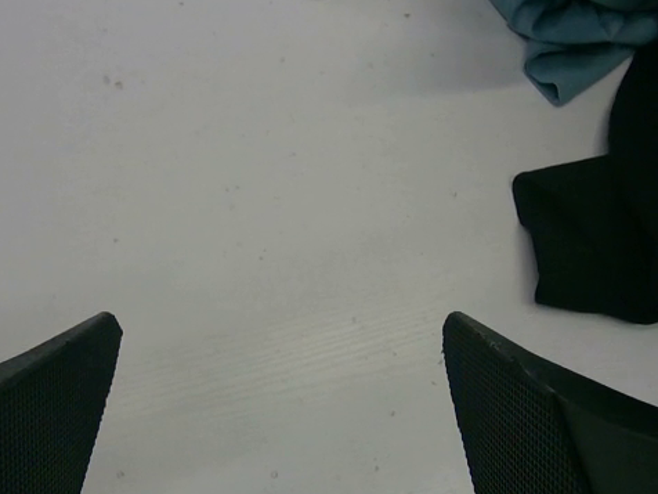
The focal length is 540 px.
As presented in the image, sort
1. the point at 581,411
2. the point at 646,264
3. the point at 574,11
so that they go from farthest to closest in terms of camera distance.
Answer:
the point at 574,11
the point at 646,264
the point at 581,411

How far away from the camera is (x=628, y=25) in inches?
19.52

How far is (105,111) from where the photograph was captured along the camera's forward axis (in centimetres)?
40.9

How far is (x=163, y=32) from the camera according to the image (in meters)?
0.447

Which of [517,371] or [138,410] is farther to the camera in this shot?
[138,410]

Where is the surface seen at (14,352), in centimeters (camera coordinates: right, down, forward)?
(-20.1, 6.7, 33.2)

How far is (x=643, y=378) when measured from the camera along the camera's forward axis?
397 millimetres

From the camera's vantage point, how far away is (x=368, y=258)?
0.398 metres

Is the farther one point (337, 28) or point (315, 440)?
point (337, 28)

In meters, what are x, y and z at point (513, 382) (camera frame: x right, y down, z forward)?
(0.036, 0.026, 0.106)

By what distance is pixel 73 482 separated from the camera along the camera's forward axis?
114 mm

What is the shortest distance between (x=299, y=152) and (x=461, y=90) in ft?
0.521

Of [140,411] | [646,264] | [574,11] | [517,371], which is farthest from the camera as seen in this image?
[574,11]

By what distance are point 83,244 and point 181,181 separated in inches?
3.25

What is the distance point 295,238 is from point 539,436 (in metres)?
0.309

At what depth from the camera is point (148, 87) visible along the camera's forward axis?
1.389 feet

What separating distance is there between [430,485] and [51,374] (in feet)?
0.972

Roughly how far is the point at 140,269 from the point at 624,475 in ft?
1.115

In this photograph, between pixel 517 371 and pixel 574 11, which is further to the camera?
pixel 574 11

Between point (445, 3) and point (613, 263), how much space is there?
0.280 meters

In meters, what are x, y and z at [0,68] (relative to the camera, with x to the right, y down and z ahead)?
(-0.256, -0.139, 0.409)

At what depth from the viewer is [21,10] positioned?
0.433 meters

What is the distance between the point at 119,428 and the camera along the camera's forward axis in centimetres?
32.5
